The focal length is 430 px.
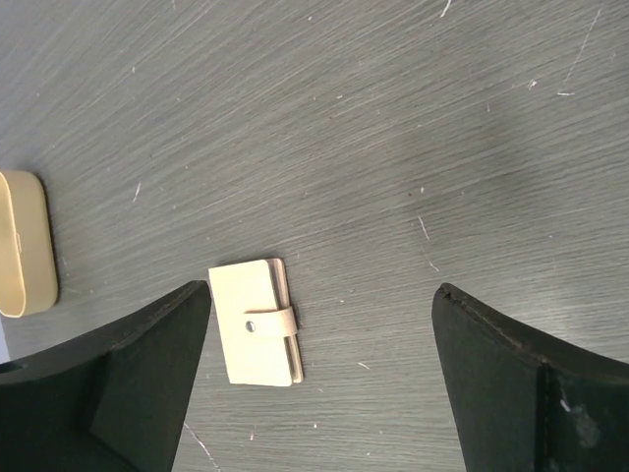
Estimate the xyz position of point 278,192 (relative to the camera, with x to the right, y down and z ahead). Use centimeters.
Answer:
(-2.8, -3.5, 34.3)

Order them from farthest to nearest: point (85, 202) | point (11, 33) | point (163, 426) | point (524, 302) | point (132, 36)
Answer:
point (11, 33)
point (85, 202)
point (132, 36)
point (524, 302)
point (163, 426)

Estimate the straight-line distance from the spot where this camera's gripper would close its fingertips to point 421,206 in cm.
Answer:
15.0

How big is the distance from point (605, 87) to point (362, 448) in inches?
11.34

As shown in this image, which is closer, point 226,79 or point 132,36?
point 226,79

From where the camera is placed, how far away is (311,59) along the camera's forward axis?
313mm

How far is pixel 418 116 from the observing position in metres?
0.273

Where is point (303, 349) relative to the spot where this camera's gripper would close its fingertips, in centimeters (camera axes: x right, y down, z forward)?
(-1.0, 7.2, 19.6)

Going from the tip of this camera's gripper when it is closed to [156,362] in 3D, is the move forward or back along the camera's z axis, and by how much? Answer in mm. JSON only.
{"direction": "back", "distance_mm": 44}

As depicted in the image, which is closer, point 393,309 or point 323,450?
point 393,309

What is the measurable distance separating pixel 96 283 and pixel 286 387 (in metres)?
0.288

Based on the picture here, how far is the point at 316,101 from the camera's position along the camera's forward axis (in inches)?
12.36

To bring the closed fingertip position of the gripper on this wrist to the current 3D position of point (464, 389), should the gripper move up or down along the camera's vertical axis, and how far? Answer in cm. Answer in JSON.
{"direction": "down", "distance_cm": 2.2}

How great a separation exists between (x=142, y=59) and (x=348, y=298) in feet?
1.019

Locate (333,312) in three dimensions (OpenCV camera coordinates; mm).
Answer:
(15, 58, 324)

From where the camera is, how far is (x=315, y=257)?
0.328m

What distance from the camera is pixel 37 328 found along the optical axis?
0.611 meters

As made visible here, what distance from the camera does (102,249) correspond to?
0.495 m

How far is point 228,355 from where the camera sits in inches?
14.81

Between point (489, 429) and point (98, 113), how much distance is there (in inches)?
19.65

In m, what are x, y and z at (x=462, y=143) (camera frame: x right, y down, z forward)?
(0.091, -0.057, 0.259)

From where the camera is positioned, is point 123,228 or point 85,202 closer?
point 123,228

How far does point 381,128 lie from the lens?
0.287m

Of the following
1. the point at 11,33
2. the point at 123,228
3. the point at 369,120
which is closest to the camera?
the point at 369,120

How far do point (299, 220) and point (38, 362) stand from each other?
26.1cm

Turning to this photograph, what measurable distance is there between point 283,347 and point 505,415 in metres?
0.263

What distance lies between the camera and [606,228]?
220 mm
